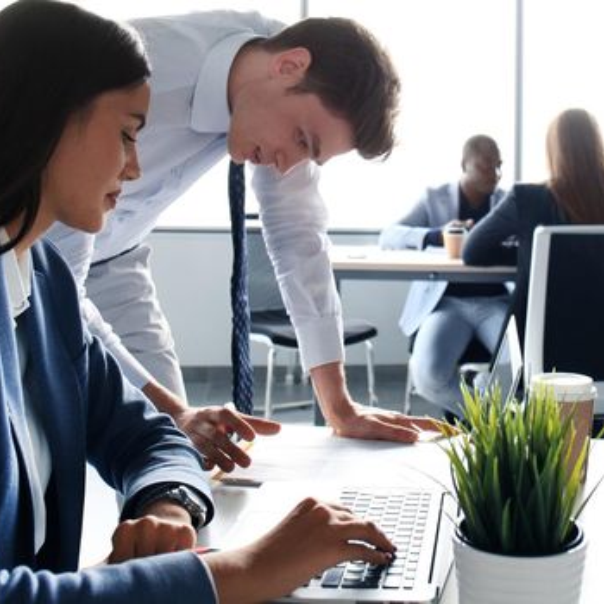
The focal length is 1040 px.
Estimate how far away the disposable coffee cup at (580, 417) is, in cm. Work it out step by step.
Edges: (535, 375), (583, 468)
Physical size ≈ 11.4 cm
Size in pixels = √((583 - 535)² + (468 - 375)²) = 105 px
Distance = focal length · physical size / size in pixels = 1040 · 11.4 / 105 = 112.9 cm
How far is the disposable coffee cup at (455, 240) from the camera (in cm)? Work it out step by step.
Edges: (455, 226), (455, 259)
Physical size ≈ 11.7 cm
Size in pixels = 259 - 226 = 33 px
Distance = focal length · physical size / size in pixels = 1040 · 11.7 / 33 = 368.7 cm
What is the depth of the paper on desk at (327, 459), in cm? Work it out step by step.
Edges: (241, 451), (442, 436)
Physical size ≈ 25.5 cm
Size in pixels = √((442 - 241)² + (451 - 436)²) = 202 px
Distance = focal length · physical size / size in pixels = 1040 · 25.5 / 202 = 131.3 cm
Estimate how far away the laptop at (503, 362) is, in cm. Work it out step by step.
Edges: (514, 315), (502, 395)
Physical size ≈ 17.0 cm
Size in pixels = √((514 - 502)² + (395 - 315)²) = 81 px
Distance = focal length · physical size / size in pixels = 1040 · 17.0 / 81 = 218.3 cm
